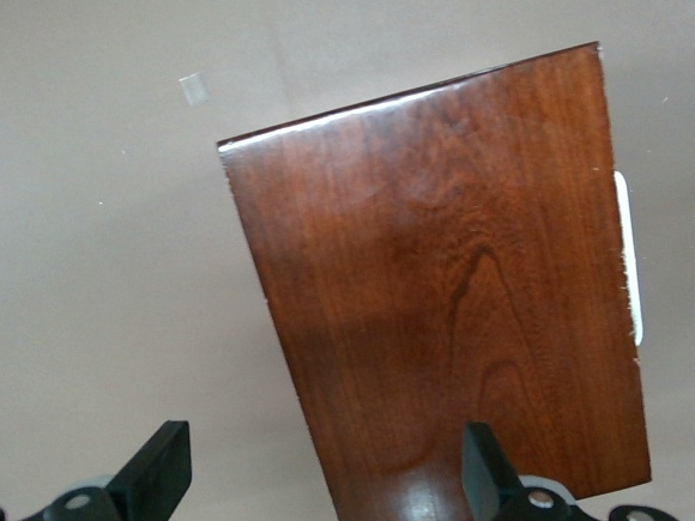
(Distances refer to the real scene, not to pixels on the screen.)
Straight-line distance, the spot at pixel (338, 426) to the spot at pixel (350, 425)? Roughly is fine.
~9 mm

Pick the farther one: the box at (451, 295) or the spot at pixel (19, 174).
It's the spot at pixel (19, 174).

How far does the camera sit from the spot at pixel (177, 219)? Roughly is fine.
The depth is 529 mm.

